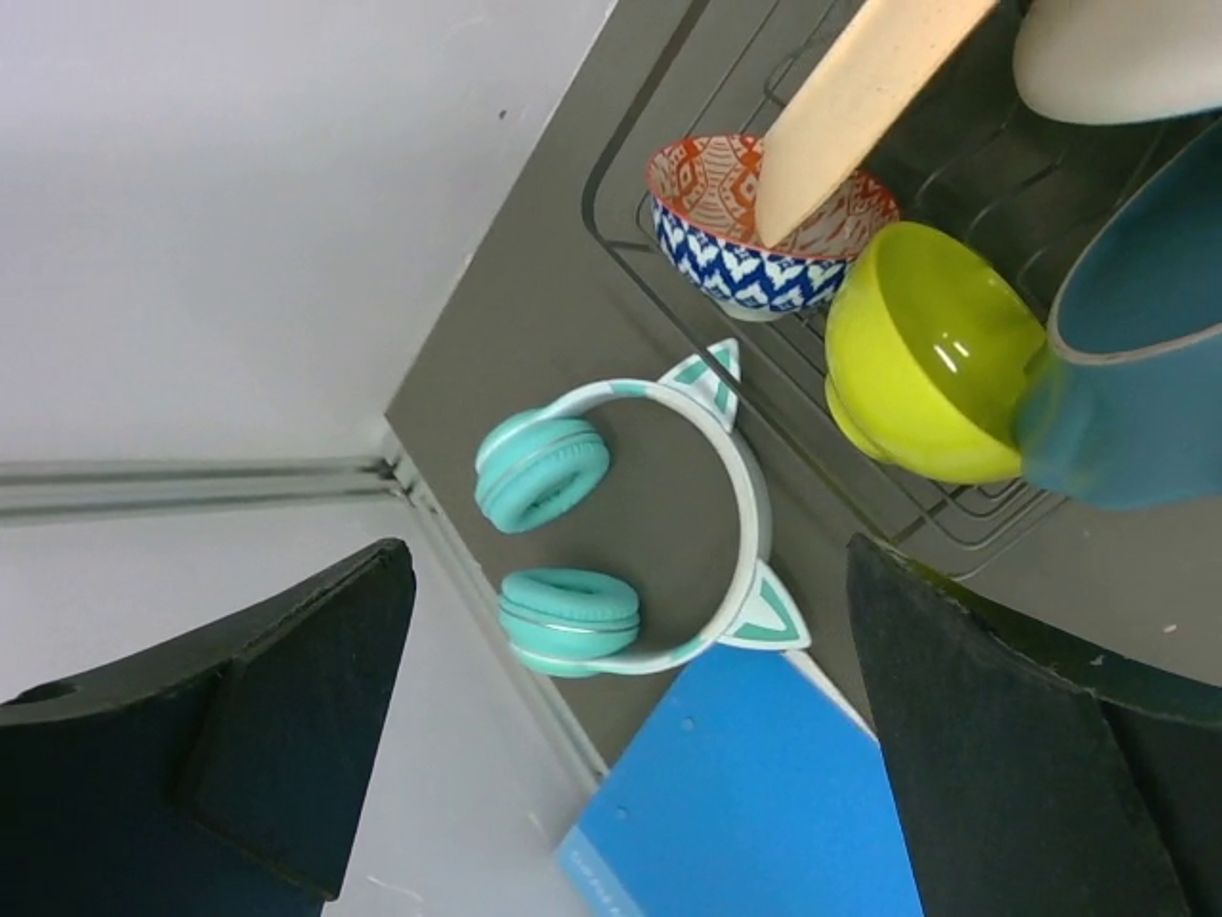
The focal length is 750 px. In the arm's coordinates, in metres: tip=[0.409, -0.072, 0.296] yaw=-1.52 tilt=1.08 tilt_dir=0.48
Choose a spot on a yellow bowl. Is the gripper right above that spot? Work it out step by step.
Yellow bowl: at (919, 421)
Going straight down, the gripper lands at: (979, 521)
Error right in the picture ≈ 0.012 m (measured in the arm's xy plane; from this camera angle, the point appears left of the landing spot)
Error up in the picture ≈ 0.037 m
Picture right, in the arm's axes = (cos(yaw), sin(yaw)) = (cos(-1.52), sin(-1.52)) = (0.051, -0.999)
Picture up, in the arm's axes = (-sin(yaw), cos(yaw)) = (0.999, 0.051)
Move = error right × picture right + error up × picture up = 0.012 × (0.051, -0.999) + 0.037 × (0.999, 0.051) = (0.038, -0.010) m
New position = tip + move = (0.409, -0.072) + (0.038, -0.010) = (0.447, -0.082) m
Length of the move = √(0.038² + (-0.010)²) = 0.039 m
Lined up (within 0.02 m)? 0.039 ≥ 0.02, so no
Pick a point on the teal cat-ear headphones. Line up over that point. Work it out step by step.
Teal cat-ear headphones: at (569, 621)
Going straight down, the gripper lands at: (979, 521)
Error right in the picture ≈ -0.206 m
Error up in the picture ≈ -0.060 m
Picture right, in the arm's axes = (cos(yaw), sin(yaw)) = (cos(-1.52), sin(-1.52)) = (0.051, -0.999)
Picture up, in the arm's axes = (-sin(yaw), cos(yaw)) = (0.999, 0.051)
Move = error right × picture right + error up × picture up = -0.206 × (0.051, -0.999) + (-0.060) × (0.999, 0.051) = (-0.070, 0.203) m
New position = tip + move = (0.409, -0.072) + (-0.070, 0.203) = (0.339, 0.131) m
Length of the move = √((-0.070)² + 0.203²) = 0.215 m
Lined up before the move (within 0.02 m)? 0.215 ≥ 0.02, so no
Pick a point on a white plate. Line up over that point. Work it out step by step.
White plate: at (1096, 62)
Going straight down, the gripper lands at: (979, 521)
Error right in the picture ≈ 0.069 m
Error up in the picture ≈ 0.144 m
Picture right, in the arm's axes = (cos(yaw), sin(yaw)) = (cos(-1.52), sin(-1.52)) = (0.051, -0.999)
Picture up, in the arm's axes = (-sin(yaw), cos(yaw)) = (0.999, 0.051)
Move = error right × picture right + error up × picture up = 0.069 × (0.051, -0.999) + 0.144 × (0.999, 0.051) = (0.147, -0.062) m
New position = tip + move = (0.409, -0.072) + (0.147, -0.062) = (0.556, -0.134) m
Length of the move = √(0.147² + (-0.062)²) = 0.160 m
Lined up before the move (within 0.02 m)? 0.160 ≥ 0.02, so no
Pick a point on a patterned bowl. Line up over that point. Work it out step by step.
Patterned bowl: at (701, 176)
Going straight down, the gripper lands at: (979, 521)
Error right in the picture ≈ -0.104 m
Error up in the picture ≈ 0.173 m
Picture right, in the arm's axes = (cos(yaw), sin(yaw)) = (cos(-1.52), sin(-1.52)) = (0.051, -0.999)
Picture up, in the arm's axes = (-sin(yaw), cos(yaw)) = (0.999, 0.051)
Move = error right × picture right + error up × picture up = -0.104 × (0.051, -0.999) + 0.173 × (0.999, 0.051) = (0.168, 0.113) m
New position = tip + move = (0.409, -0.072) + (0.168, 0.113) = (0.577, 0.041) m
Length of the move = √(0.168² + 0.113²) = 0.202 m
Lined up before the move (within 0.02 m)? 0.202 ≥ 0.02, so no
